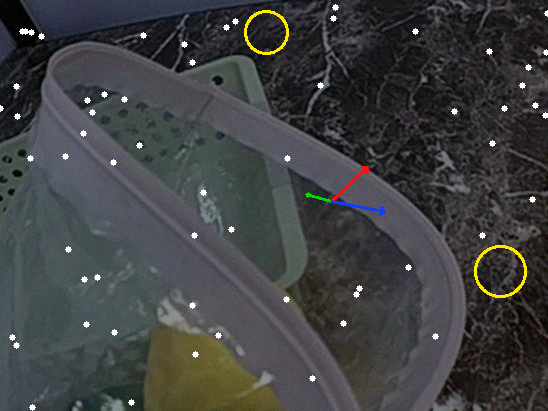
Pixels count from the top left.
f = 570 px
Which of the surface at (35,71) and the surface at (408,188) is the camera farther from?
the surface at (35,71)
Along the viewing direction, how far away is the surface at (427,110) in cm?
43.3 centimeters
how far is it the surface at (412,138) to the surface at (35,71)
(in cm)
49.4 centimeters
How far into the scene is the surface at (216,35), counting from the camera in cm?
59.3 centimeters
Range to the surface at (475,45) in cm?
47.2 centimeters
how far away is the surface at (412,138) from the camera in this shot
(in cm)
41.5 centimeters
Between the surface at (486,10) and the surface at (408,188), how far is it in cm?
24.1 centimeters
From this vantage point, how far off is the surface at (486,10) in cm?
50.5 centimeters
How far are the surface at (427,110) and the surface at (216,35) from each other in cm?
26.3 centimeters
